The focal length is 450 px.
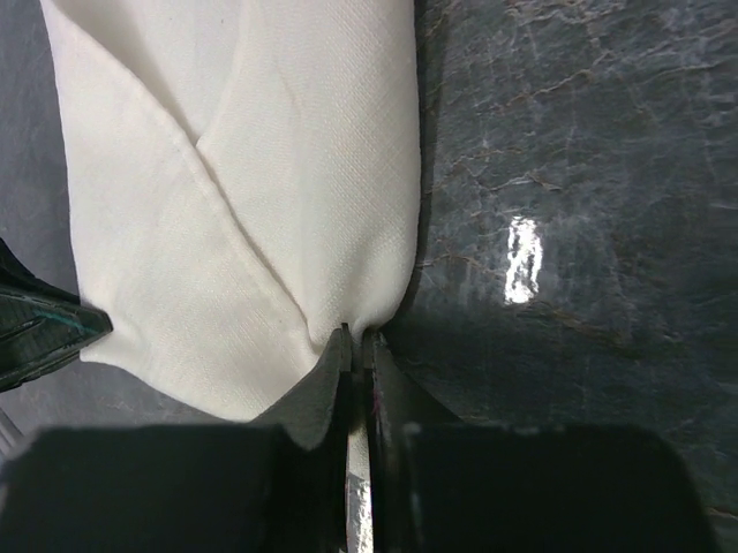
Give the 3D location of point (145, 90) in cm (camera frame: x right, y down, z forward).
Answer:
(-10.7, -9.1, 21.6)

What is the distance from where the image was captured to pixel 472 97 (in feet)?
0.401

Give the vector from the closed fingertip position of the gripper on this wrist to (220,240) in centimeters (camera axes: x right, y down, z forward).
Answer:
(-5.9, -3.6, 4.0)

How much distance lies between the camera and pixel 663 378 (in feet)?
0.330

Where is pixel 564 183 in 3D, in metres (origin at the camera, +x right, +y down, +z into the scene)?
(0.048, -0.023, 0.109)

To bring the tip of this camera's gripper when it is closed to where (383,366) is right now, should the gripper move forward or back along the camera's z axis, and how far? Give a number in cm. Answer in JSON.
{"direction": "back", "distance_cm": 3.9}

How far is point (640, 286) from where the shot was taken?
0.333 feet

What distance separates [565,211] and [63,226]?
36.0cm

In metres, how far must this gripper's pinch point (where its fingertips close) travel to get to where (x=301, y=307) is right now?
0.028

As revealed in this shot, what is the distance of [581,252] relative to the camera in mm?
109

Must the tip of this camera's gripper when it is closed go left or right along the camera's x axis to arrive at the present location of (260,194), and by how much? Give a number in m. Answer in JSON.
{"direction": "left", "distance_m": 0.039}

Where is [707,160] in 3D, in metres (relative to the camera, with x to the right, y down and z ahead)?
(0.070, -0.024, 0.091)

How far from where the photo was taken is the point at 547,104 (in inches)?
4.33

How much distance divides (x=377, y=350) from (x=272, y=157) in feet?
0.282

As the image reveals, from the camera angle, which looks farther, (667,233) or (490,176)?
(490,176)

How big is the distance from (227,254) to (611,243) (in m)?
0.141

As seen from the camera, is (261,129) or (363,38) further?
(261,129)

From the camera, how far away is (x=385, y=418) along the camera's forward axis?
7.9cm

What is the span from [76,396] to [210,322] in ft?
0.818

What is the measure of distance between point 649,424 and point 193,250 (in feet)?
0.588

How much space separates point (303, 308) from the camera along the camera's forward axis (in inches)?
6.33

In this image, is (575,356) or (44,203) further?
(44,203)

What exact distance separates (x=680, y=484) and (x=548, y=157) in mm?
94

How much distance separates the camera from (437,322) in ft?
0.449

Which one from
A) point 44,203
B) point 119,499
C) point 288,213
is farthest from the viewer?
point 44,203

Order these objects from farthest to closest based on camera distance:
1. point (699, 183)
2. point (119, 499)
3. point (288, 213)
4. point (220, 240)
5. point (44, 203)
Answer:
point (44, 203) > point (220, 240) > point (288, 213) > point (699, 183) > point (119, 499)

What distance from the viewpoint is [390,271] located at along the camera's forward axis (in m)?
0.140
